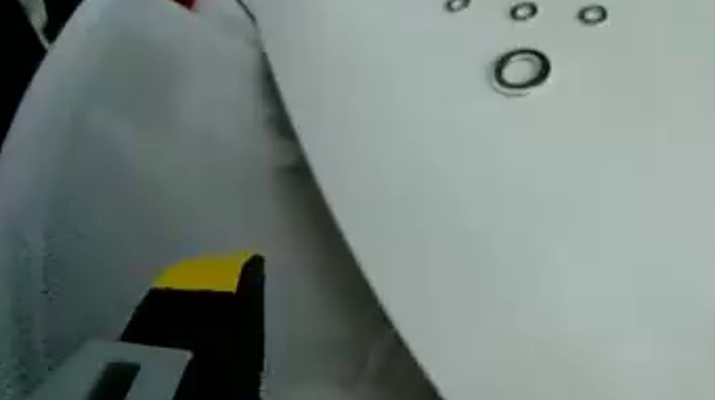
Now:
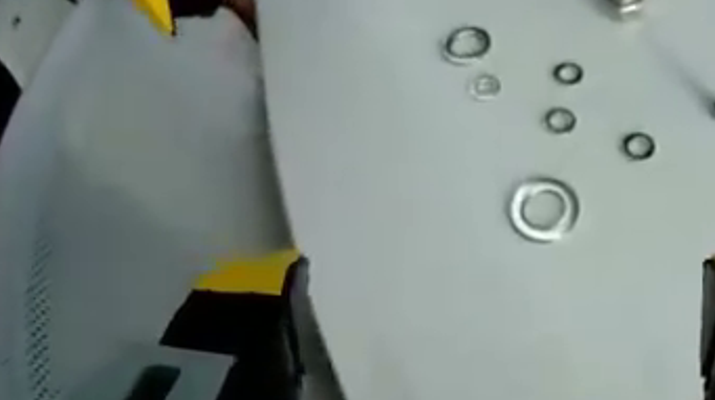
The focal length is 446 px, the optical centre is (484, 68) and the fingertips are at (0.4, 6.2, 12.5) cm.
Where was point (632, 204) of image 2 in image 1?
[593, 54]
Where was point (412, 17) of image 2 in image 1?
out of view
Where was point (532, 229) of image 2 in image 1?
[512, 87]
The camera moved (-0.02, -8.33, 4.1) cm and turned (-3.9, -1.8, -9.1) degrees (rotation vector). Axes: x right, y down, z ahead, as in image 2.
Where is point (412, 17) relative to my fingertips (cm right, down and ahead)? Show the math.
Same point in image 1: out of view, so can't triangulate
Estimated depth ~ 34.3 cm
Right of the camera ~ -5.7 cm
Down from the camera ~ -4.0 cm
From the fingertips = (right, down, depth) - fingertips = (-5.7, -4.0, 34.3) - (0.4, 6.2, 12.5) = (-6.1, -10.2, 21.8) cm
Is that point where the fingertips would close? no
